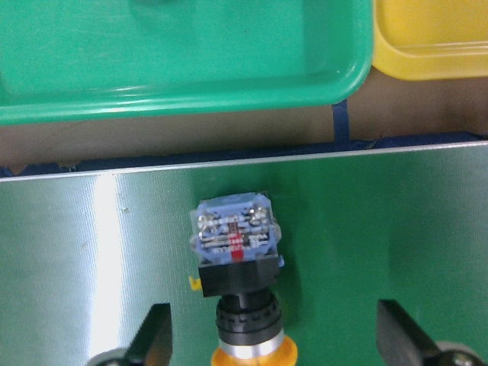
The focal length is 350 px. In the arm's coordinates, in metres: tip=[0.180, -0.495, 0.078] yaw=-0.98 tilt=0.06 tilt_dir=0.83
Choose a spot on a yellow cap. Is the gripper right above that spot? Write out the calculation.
Yellow cap: at (280, 354)
Going straight down, the gripper lands at: (271, 310)
Error right in the picture ≈ 0.002 m
Error up in the picture ≈ -0.012 m
Picture right, in the arm's axes = (cos(yaw), sin(yaw)) = (cos(-0.98), sin(-0.98)) = (0.557, -0.830)
Picture up, in the arm's axes = (-sin(yaw), cos(yaw)) = (0.830, 0.557)
Move = error right × picture right + error up × picture up = 0.002 × (0.557, -0.830) + (-0.012) × (0.830, 0.557) = (-0.009, -0.008) m
Target = tip + move = (0.180, -0.495) + (-0.009, -0.008) = (0.171, -0.503) m
Distance to move = √((-0.009)² + (-0.008)²) = 0.012 m
Lined up (within 0.02 m)? 0.012 < 0.02, so yes
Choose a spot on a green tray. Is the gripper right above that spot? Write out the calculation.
Green tray: at (80, 60)
Going straight down, the gripper lands at: (271, 310)
Error right in the picture ≈ -0.114 m
Error up in the picture ≈ 0.135 m
Picture right, in the arm's axes = (cos(yaw), sin(yaw)) = (cos(-0.98), sin(-0.98)) = (0.557, -0.830)
Picture up, in the arm's axes = (-sin(yaw), cos(yaw)) = (0.830, 0.557)
Move = error right × picture right + error up × picture up = -0.114 × (0.557, -0.830) + 0.135 × (0.830, 0.557) = (0.049, 0.170) m
Target = tip + move = (0.180, -0.495) + (0.049, 0.170) = (0.229, -0.325) m
Distance to move = √(0.049² + 0.170²) = 0.177 m
Lined up (within 0.02 m)? 0.177 ≥ 0.02, so no
